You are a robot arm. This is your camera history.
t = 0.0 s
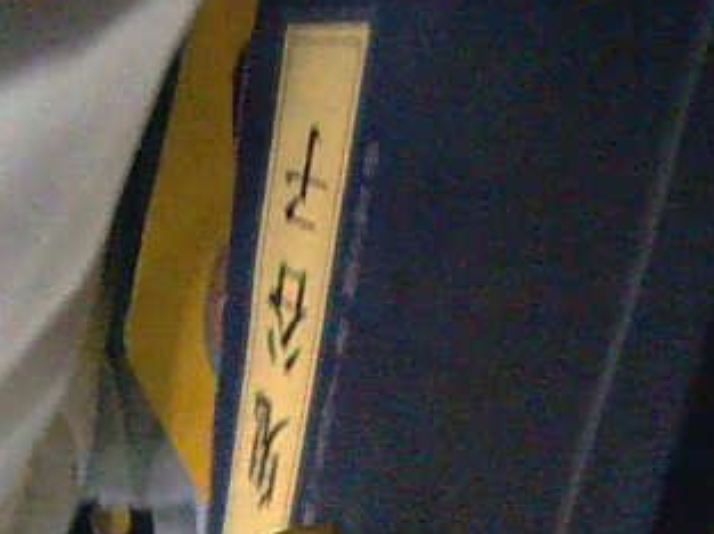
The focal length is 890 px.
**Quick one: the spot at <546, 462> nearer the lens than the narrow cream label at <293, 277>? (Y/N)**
Y

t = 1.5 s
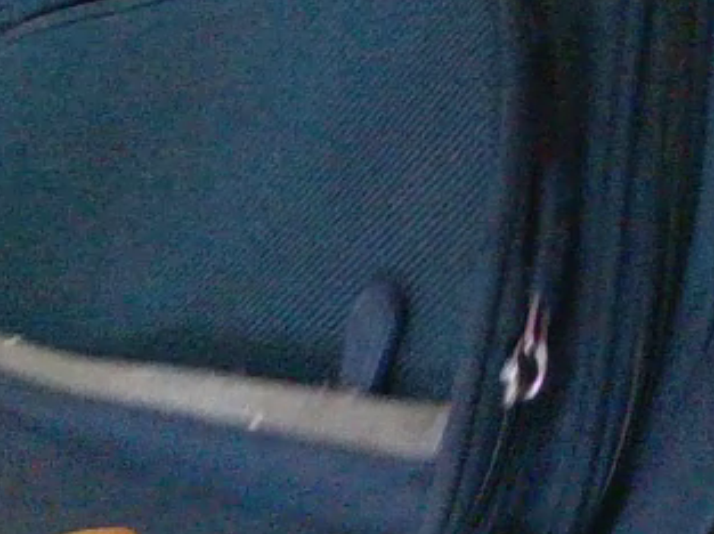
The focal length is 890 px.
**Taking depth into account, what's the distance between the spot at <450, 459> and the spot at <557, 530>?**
around 1.0 inches

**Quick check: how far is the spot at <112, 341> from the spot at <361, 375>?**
around 3.8 inches

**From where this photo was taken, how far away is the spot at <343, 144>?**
around 7.7 inches

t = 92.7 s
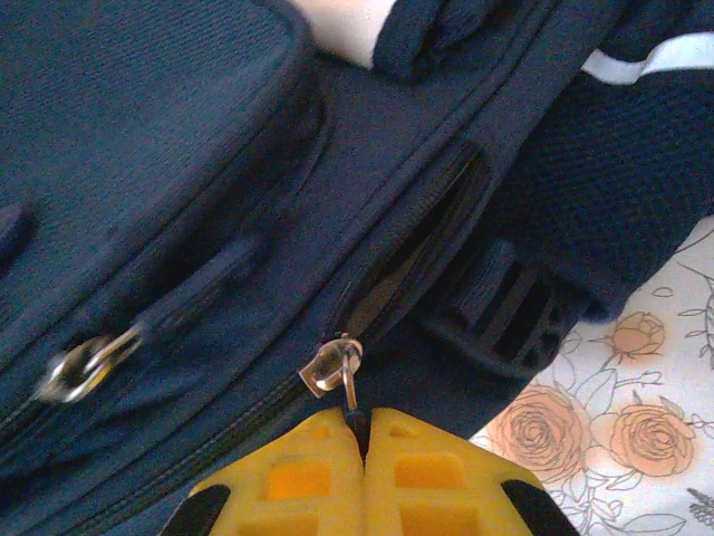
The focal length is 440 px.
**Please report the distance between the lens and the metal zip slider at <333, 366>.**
around 3.2 inches

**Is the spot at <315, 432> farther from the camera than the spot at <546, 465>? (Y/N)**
N

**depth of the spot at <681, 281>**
around 6.8 inches

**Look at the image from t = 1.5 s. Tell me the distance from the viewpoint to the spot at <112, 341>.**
around 9.8 inches

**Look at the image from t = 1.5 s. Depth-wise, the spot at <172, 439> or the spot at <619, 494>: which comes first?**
the spot at <619, 494>

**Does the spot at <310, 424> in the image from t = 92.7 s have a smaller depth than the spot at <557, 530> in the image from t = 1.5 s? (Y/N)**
Y

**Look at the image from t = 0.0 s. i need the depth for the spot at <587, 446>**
around 2.3 inches

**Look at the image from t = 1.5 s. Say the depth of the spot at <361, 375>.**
around 7.1 inches

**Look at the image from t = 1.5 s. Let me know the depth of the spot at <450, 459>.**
around 6.3 inches

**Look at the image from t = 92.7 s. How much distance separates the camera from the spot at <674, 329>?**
around 6.7 inches

